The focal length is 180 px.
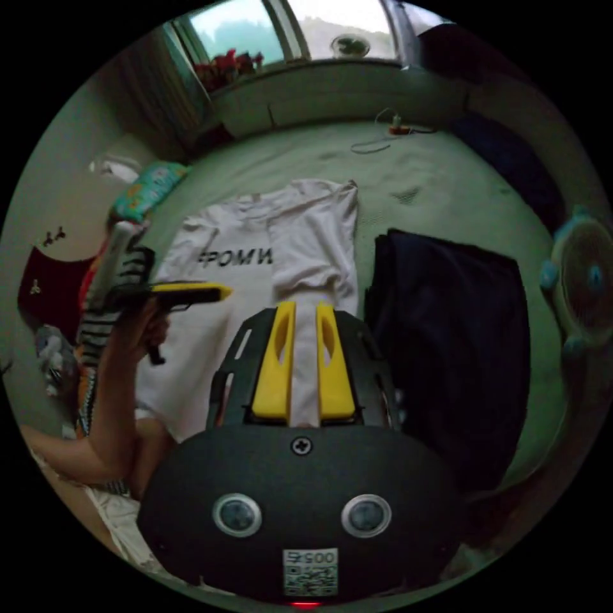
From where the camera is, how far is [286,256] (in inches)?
15.62

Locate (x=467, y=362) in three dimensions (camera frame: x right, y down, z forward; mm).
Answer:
(206, 67, 173)

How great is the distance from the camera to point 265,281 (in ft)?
1.280

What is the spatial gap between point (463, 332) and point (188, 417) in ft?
1.852

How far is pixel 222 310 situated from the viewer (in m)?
0.396

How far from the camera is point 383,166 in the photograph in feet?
1.642

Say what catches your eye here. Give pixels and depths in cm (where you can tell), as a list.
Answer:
- dark folded garment (453, 332): 19.3 cm
- shirt (306, 242): 40.1 cm
- small fan (584, 281)
- window (255, 25)

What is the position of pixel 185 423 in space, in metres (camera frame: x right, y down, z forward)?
(-0.301, 0.275, 0.320)

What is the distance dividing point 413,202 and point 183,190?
1.279 m

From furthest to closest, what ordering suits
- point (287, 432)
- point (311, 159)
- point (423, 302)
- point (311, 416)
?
point (311, 159) → point (311, 416) → point (423, 302) → point (287, 432)

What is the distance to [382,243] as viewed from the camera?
31.1 cm

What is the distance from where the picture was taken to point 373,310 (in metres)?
0.282

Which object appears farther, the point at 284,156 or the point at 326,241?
the point at 284,156

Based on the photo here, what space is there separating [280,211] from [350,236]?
233mm

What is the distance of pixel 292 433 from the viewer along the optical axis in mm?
48

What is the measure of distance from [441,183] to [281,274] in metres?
0.628

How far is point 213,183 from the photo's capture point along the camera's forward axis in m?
0.712

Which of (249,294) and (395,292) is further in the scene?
(249,294)
